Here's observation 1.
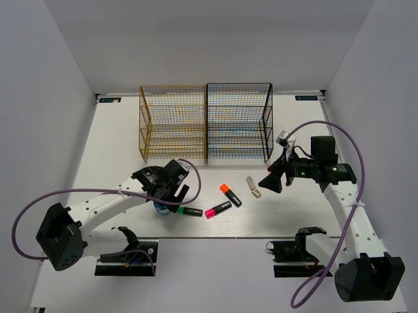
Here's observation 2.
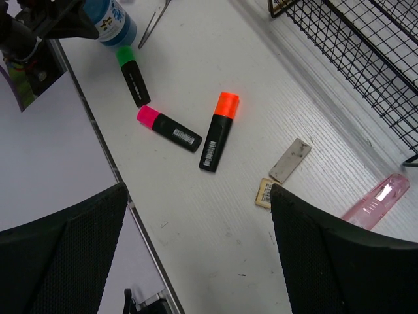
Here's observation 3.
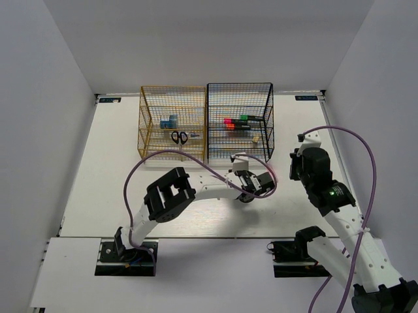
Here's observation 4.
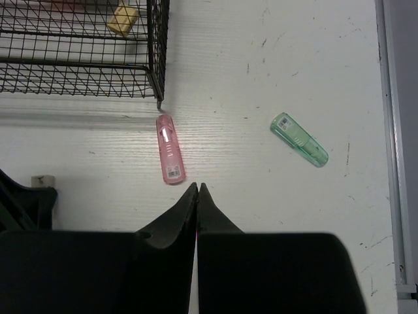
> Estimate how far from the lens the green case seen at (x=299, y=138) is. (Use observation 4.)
31.9 centimetres
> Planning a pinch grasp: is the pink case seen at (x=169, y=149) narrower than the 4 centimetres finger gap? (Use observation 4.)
yep
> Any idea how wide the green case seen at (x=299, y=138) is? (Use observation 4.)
2.7 centimetres
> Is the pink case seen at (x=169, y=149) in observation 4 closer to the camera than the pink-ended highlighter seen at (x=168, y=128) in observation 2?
yep
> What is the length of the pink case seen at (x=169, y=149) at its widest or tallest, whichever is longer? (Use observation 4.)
8.7 centimetres
